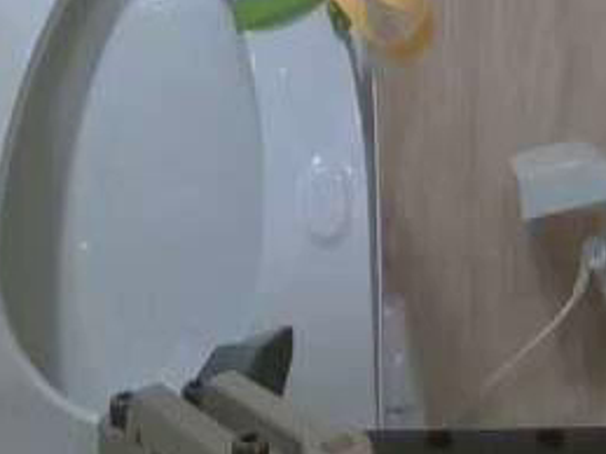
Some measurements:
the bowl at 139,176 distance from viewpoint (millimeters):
697
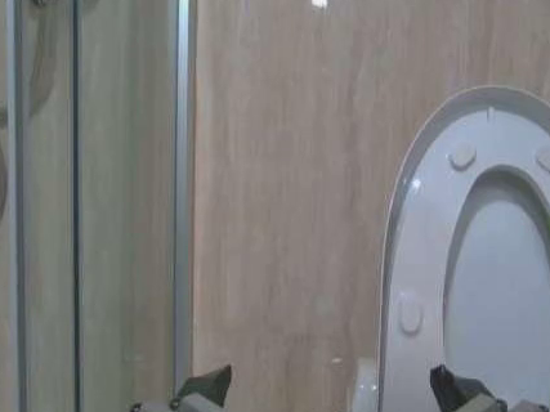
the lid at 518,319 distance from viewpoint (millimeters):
631
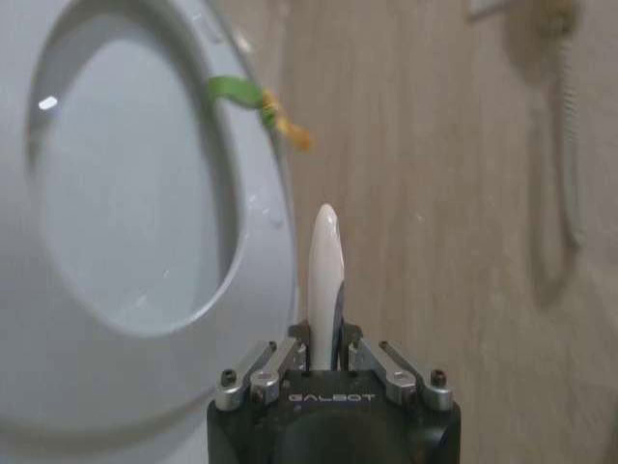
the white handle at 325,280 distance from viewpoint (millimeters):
195
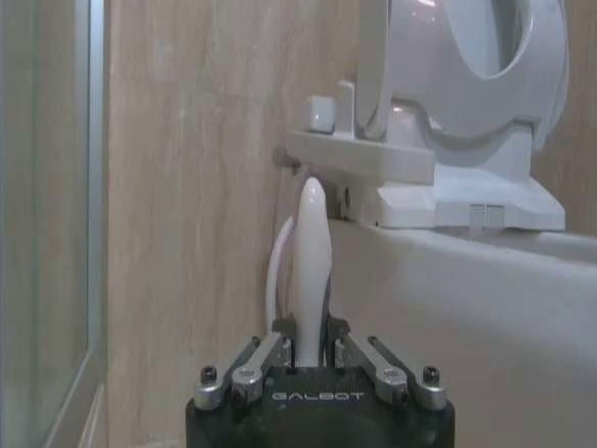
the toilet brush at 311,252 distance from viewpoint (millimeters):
186
